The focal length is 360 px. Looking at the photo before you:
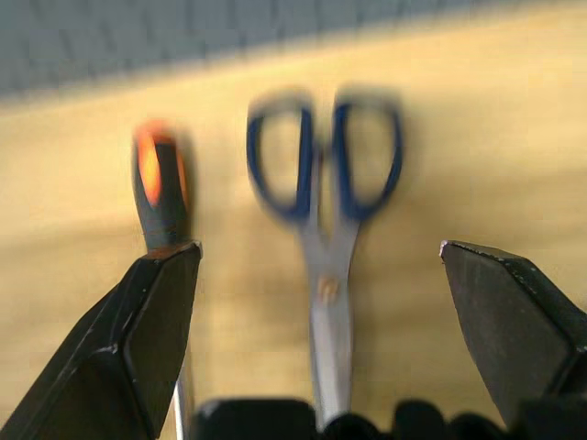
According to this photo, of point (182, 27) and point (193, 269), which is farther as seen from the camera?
point (182, 27)

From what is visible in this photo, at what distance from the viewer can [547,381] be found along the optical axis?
0.064 metres

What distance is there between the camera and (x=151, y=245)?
0.170 m

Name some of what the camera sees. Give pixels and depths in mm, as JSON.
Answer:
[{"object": "screwdriver", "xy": [161, 193], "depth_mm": 174}, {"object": "scissors", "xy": [323, 228], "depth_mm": 172}]

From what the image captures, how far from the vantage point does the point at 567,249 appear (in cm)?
15.4

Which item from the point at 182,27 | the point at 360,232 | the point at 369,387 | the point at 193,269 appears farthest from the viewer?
the point at 182,27

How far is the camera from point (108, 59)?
222mm

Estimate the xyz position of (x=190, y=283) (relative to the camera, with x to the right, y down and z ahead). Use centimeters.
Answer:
(-2.7, 1.6, 9.6)

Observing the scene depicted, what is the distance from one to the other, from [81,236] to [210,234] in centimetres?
7.2

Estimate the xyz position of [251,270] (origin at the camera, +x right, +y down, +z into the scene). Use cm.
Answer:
(-2.0, 2.3, 17.2)

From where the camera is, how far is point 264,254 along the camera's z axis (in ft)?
0.573

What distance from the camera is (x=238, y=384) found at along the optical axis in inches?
6.07

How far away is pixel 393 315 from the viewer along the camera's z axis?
152 millimetres

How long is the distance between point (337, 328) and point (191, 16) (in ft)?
0.617

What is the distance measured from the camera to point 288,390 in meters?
0.150

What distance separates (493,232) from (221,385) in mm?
138

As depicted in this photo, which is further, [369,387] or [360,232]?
[360,232]

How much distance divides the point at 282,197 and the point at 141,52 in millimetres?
132
